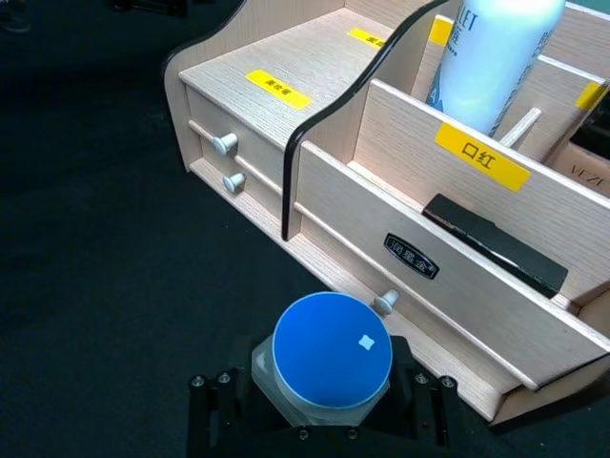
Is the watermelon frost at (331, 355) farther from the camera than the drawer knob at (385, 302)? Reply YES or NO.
NO.

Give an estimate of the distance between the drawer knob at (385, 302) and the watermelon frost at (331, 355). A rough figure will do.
Roughly 6cm.

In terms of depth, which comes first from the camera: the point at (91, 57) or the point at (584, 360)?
The point at (584, 360).

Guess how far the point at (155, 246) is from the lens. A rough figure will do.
Roughly 26cm.

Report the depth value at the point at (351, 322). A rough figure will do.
Roughly 18cm.

